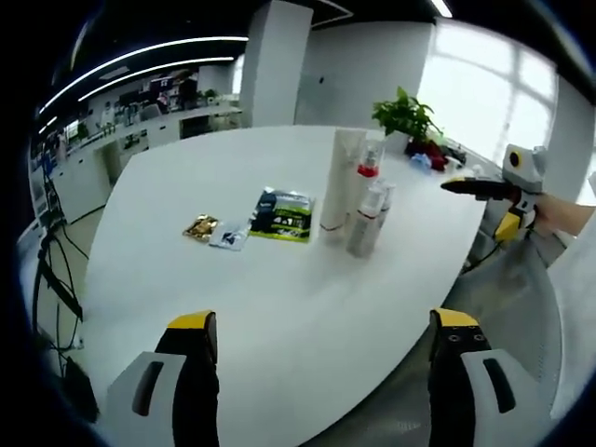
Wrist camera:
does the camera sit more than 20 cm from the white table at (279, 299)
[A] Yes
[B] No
A
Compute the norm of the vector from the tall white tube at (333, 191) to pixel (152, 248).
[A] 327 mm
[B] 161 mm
A
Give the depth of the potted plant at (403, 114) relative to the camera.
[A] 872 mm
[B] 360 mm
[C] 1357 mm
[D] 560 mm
A
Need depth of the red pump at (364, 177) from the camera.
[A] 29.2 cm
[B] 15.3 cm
A
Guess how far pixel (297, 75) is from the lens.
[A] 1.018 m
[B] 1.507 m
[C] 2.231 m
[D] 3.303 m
C
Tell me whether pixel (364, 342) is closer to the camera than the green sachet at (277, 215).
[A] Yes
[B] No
A
